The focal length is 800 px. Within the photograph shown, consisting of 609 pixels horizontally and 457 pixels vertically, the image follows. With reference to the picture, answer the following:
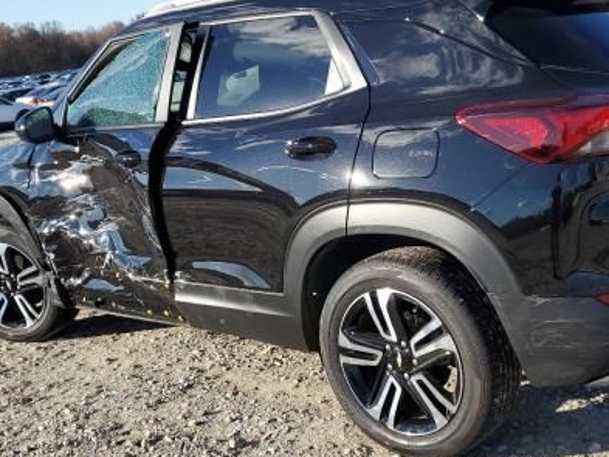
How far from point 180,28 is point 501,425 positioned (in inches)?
90.7

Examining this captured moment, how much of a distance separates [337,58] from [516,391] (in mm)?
1480

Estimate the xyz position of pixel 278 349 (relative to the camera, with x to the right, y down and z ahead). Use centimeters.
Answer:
(-14, 67, 445)

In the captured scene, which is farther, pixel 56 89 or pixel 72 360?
pixel 56 89

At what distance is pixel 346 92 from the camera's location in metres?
3.15

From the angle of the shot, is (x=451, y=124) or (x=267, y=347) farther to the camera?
(x=267, y=347)

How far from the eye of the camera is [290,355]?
4335 mm

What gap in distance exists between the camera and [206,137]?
359cm

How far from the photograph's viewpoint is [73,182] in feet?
14.0

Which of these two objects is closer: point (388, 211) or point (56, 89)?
point (388, 211)

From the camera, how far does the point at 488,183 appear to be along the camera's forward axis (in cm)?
269

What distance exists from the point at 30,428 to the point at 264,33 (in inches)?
84.2

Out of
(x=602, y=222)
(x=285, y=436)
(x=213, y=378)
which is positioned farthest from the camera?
(x=213, y=378)

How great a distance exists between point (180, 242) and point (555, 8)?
1941 mm

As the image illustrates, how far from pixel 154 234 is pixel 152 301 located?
0.38 meters

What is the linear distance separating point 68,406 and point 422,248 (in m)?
2.07

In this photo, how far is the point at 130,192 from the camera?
3.92m

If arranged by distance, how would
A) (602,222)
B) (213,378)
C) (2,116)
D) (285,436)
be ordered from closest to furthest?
(602,222)
(285,436)
(213,378)
(2,116)

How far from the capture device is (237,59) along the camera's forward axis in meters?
3.61

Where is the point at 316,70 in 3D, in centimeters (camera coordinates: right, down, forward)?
(5, -65, 329)

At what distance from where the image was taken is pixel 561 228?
261 centimetres

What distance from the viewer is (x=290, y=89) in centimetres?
337

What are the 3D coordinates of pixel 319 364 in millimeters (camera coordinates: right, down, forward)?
(82, 708, 4154)
